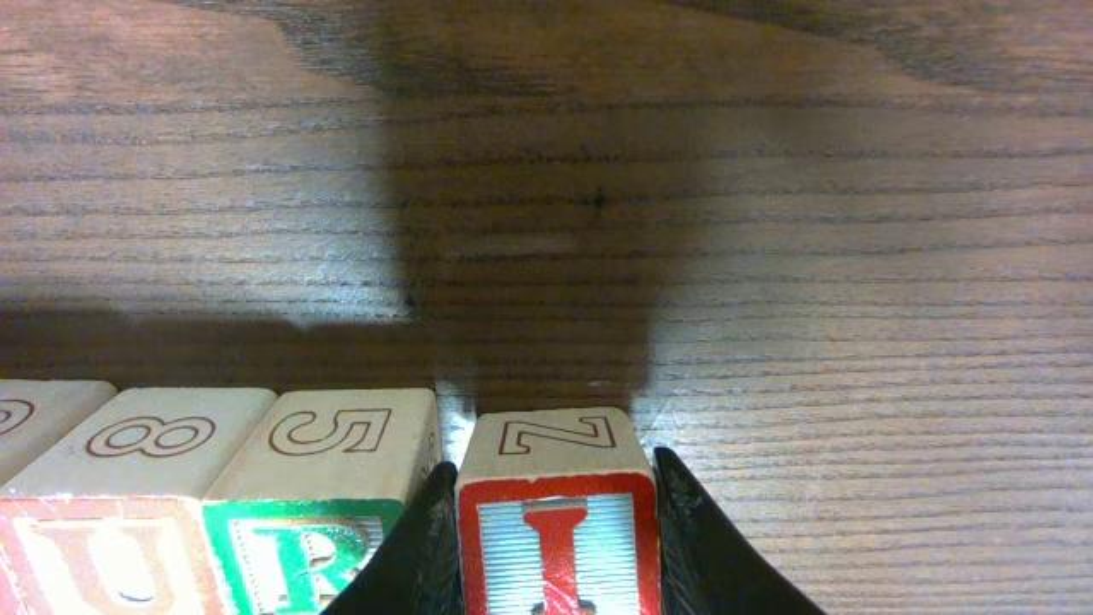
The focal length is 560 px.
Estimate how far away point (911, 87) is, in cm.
8.9
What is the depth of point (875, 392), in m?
0.111
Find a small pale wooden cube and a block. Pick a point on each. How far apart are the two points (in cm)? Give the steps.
Small pale wooden cube: at (46, 407), depth ≈ 9.7 cm
Block: at (555, 486), depth ≈ 8.1 cm
Offset in the image plane ≈ 9.0 cm
Depth offset = 9.7 − 8.1 = 1.6 cm
Distance = √(offset in the image plane² + depth offset²) = √(9.0² + 1.6²) = 9.1 cm
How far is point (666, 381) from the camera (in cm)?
10.9
